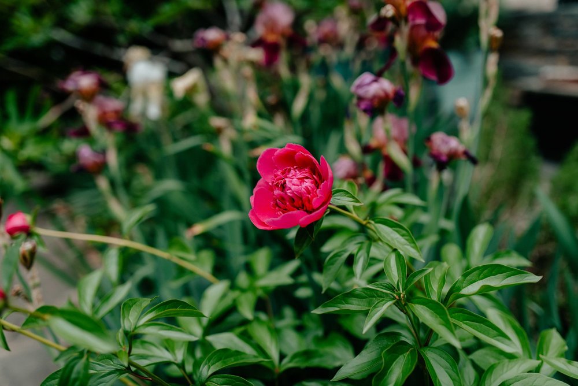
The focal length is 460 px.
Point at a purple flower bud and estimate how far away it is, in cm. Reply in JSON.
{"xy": [83, 84], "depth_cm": 93.1}
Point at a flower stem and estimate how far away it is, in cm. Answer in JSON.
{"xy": [128, 244], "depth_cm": 58.0}
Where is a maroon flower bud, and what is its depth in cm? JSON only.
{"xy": [447, 149], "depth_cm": 63.1}
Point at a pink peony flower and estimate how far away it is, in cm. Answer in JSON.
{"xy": [289, 188], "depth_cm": 42.0}
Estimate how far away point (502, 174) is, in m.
1.117
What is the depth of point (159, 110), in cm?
106.5
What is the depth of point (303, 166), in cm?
44.1
